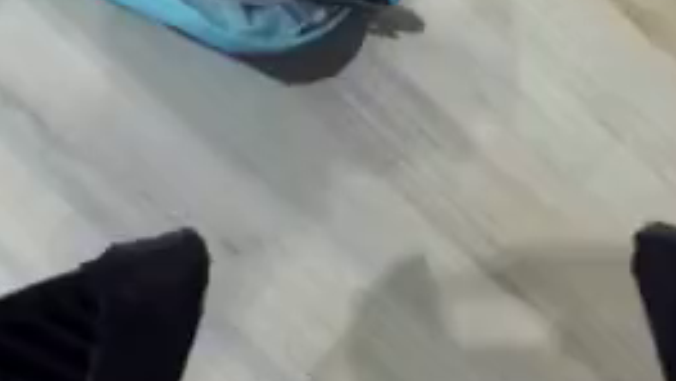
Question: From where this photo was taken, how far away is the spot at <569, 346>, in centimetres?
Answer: 44.1 cm.

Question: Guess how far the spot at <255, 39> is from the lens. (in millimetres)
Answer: It's about 388 mm away.

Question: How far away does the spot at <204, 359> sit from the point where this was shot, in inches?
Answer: 18.4 in.

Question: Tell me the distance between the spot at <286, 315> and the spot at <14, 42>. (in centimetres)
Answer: It comes to 19.4 cm.

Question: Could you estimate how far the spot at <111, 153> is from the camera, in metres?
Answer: 0.478 m, roughly.

